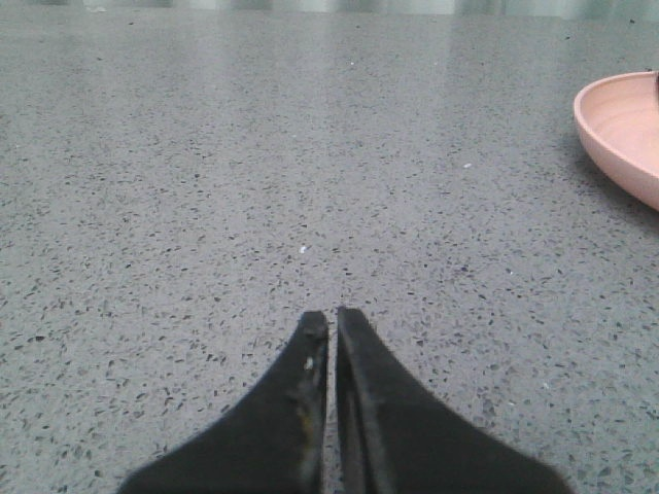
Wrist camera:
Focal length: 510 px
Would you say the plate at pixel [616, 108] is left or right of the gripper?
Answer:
right
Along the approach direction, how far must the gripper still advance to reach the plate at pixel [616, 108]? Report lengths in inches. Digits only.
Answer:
9.0
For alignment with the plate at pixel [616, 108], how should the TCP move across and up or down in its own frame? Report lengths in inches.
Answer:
right by 7.2 / up by 1.1
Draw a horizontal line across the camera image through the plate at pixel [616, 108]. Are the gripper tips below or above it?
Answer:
below
